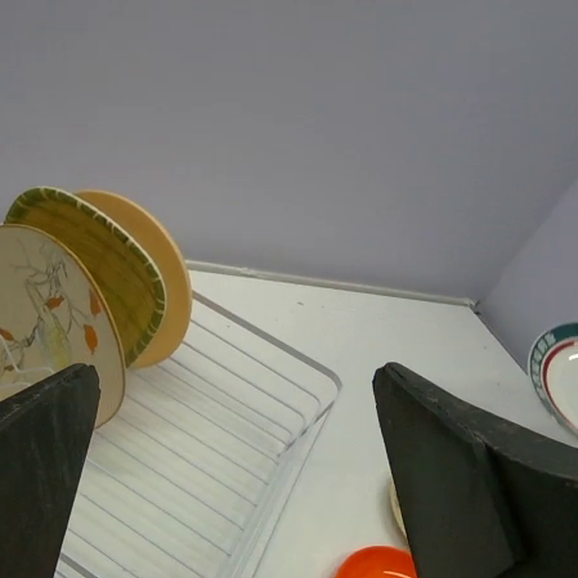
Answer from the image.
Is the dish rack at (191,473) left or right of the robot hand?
Left.
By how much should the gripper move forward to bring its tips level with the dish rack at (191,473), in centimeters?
Around 11.6 centimeters forward.
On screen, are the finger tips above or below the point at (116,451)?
In the picture, the finger tips are above the point at (116,451).
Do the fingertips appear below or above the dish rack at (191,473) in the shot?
In the shot, the fingertips are above the dish rack at (191,473).
